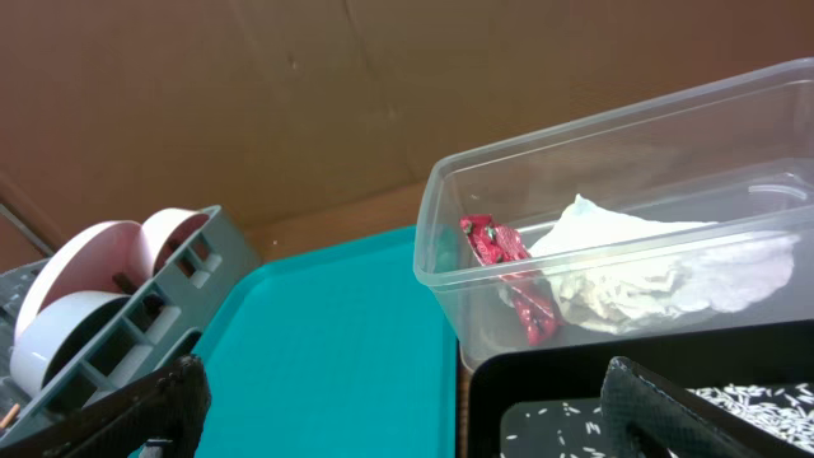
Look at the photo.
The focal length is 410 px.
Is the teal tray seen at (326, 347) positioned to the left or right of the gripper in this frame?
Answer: Left.
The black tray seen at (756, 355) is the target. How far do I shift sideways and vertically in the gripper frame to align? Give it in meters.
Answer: Right by 0.204m / down by 0.095m.
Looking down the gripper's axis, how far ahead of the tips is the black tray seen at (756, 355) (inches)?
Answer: About 4.5in.
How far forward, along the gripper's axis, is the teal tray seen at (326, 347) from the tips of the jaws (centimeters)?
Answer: About 24.9cm.
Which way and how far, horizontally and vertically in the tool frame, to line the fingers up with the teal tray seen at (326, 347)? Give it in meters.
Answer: Left by 0.078m / down by 0.206m.
